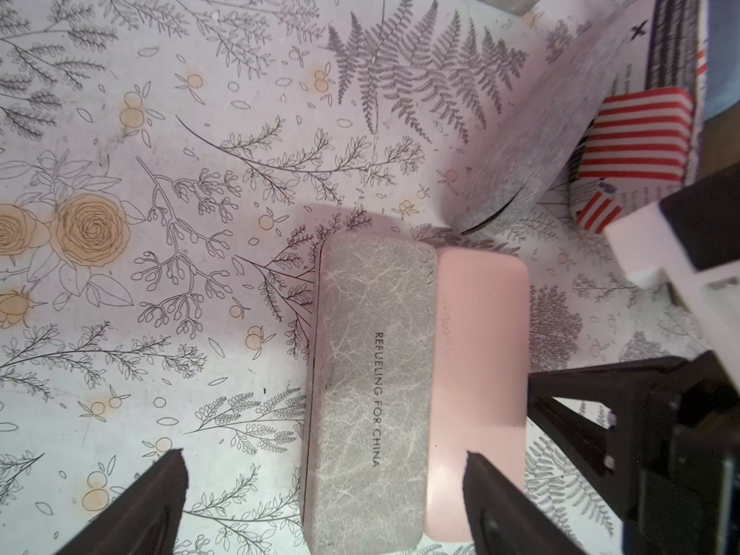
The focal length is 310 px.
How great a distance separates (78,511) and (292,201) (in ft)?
0.666

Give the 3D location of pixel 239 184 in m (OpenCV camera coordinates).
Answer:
(-0.082, -0.054, 0.186)

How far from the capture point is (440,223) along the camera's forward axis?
22.8 cm

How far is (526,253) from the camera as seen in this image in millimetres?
249

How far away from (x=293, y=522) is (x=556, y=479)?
0.193 m

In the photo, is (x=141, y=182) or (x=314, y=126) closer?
(x=141, y=182)

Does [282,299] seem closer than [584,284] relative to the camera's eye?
Yes

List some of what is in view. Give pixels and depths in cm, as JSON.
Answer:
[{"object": "grey felt pouch", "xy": [524, 144], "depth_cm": 18.2}, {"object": "pink case", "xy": [477, 360], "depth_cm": 19.4}, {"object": "red-striped case", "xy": [634, 138], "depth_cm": 22.6}, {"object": "grey marbled case", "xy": [373, 384], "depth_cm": 17.0}]

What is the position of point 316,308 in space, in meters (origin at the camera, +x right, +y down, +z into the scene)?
(-0.036, 0.019, 0.196)

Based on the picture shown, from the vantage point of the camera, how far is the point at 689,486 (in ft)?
0.444

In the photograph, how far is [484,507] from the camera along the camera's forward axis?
87mm

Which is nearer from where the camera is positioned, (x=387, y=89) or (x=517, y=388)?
(x=517, y=388)

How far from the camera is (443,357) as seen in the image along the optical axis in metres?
0.188

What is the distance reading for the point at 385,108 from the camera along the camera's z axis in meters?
0.220

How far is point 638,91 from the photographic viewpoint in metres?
0.229

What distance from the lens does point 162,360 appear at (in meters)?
0.165

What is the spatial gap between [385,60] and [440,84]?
0.044 m

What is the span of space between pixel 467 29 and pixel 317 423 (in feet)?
0.909
